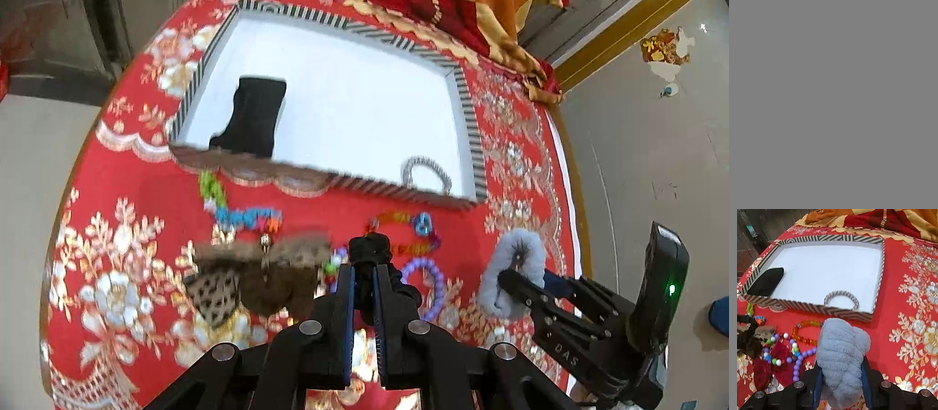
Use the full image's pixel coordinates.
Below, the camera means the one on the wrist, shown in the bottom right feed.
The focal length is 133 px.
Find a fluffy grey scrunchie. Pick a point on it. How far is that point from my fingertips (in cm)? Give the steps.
Where the fingertips would meet: at (840, 362), depth ≈ 12.9 cm
Fluffy grey scrunchie: at (841, 355), depth ≈ 9.3 cm
Ahead = object depth − fingertip depth = 9.3 − 12.9 = -3.6 cm
Right of the fingertips ≈ 0.0 cm
Down from the fingertips ≈ -1.5 cm
Total distance = √(ahead² + right² + down²) = √((-3.6)² + 0.0² + (-1.5)²) = 3.9 cm
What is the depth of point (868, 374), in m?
0.089
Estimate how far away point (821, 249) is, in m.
0.329
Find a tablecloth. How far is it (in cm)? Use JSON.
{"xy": [934, 323], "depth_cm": 20.5}
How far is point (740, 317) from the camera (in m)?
0.141
